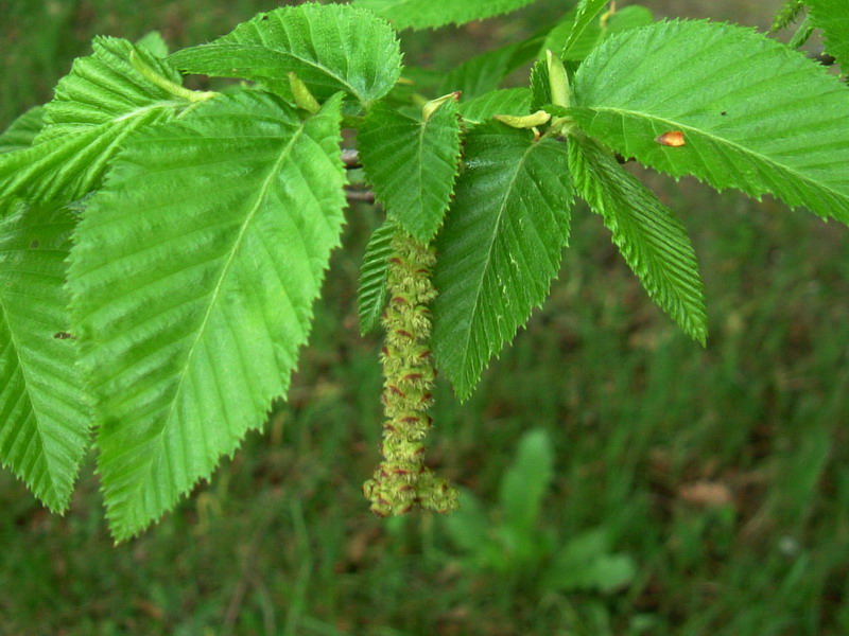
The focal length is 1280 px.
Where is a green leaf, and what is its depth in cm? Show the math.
Location: (200, 288)
Endpoints: (117, 536), (266, 94)
Apparent size = √((266 − 117)² + (536 − 94)²) = 466 px
True size ≈ 7.5 cm
Distance = focal length × true size / apparent size = 1280 × 7.5 / 466 = 20.6 cm
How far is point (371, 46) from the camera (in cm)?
23.4
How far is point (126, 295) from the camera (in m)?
0.20
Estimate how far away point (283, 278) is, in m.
0.21
